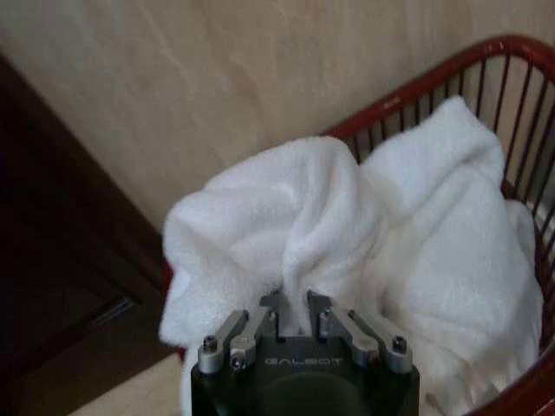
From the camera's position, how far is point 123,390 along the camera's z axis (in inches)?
27.22

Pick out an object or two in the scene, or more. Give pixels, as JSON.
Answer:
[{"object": "white towel", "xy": [364, 234]}]

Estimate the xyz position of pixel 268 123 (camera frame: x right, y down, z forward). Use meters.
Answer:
(-0.012, -0.068, 0.280)

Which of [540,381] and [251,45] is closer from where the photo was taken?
[540,381]

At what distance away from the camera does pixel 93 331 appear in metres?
0.549

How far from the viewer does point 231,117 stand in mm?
268

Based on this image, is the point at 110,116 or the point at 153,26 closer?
the point at 153,26

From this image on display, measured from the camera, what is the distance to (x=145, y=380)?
682 millimetres

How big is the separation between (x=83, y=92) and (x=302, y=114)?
191mm

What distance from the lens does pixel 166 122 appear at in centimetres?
25.5

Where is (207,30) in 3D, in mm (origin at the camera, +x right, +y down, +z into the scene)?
(-58, -110, 224)

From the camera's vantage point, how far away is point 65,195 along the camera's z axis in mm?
247

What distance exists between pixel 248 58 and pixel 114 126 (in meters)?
0.126

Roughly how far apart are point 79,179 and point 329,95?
237 millimetres

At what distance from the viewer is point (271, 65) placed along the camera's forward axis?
0.820 feet

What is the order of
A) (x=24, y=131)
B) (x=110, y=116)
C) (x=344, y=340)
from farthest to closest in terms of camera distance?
(x=110, y=116) > (x=24, y=131) > (x=344, y=340)

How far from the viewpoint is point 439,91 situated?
293 millimetres

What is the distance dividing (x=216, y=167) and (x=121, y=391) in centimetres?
63.6
